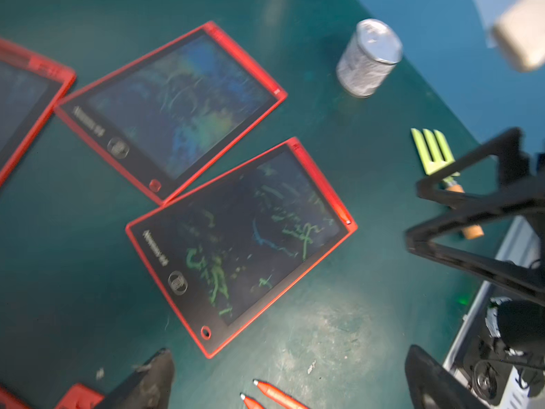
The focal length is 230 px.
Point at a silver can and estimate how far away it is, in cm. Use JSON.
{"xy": [373, 52], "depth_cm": 31.6}
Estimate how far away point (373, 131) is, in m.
0.36
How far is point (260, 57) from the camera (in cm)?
33.1
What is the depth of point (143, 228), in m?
0.23
